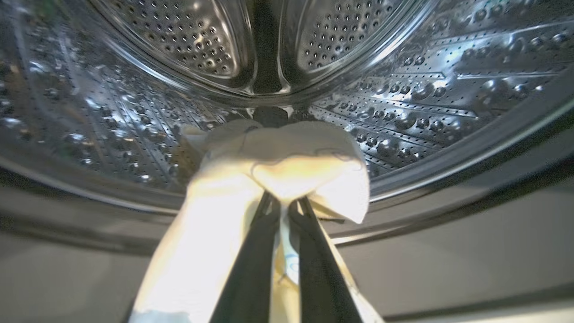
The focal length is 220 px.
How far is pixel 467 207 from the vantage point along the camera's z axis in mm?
122

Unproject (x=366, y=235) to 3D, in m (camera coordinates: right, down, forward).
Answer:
(0.055, 0.054, 0.149)

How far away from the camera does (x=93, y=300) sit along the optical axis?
10.6 centimetres

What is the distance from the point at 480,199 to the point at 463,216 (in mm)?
13

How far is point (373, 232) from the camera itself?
148mm

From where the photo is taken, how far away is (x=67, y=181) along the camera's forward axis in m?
0.13

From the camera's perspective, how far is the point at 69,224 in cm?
12.0

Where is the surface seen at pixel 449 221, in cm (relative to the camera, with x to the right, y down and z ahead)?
(9.7, 3.8, 12.6)

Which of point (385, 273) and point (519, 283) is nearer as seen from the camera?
point (519, 283)

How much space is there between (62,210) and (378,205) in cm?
19.8

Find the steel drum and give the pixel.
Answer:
[403, 89]

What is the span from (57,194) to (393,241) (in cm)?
20.7

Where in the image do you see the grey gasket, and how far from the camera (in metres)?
(448, 233), 0.124 metres

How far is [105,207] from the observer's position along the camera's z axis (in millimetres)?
138

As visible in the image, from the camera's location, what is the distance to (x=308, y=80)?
35.7 cm

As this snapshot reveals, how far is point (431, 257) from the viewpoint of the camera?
0.12 m
